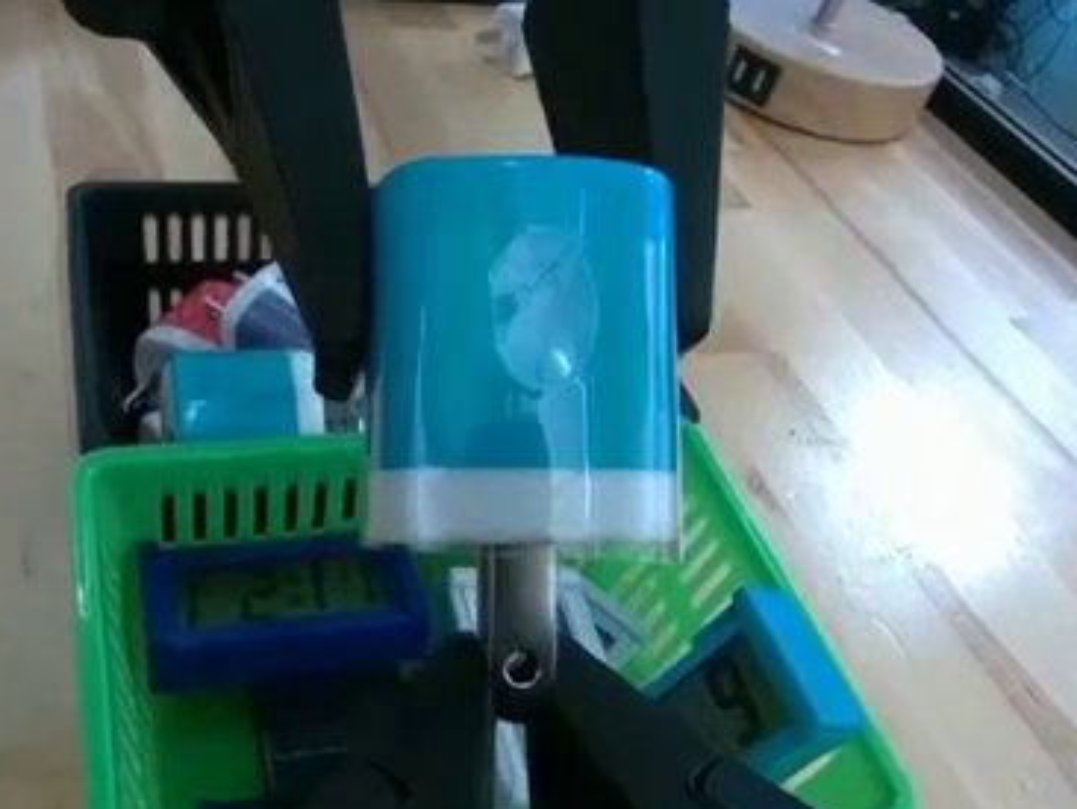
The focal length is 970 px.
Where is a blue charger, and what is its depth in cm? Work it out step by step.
Pixel: (757, 689)
Opposite edges: (704, 632), (833, 749)
Span in pixels = √((833 - 704)² + (749 - 632)²) = 174 px
True span ≈ 3.6 cm
Depth = focal length × true span / span in pixels = 970 × 3.6 / 174 = 20.1 cm
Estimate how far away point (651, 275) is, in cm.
9.1
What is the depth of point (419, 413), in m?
0.090
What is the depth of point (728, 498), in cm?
22.9
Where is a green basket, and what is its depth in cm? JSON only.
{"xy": [178, 495], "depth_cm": 21.2}
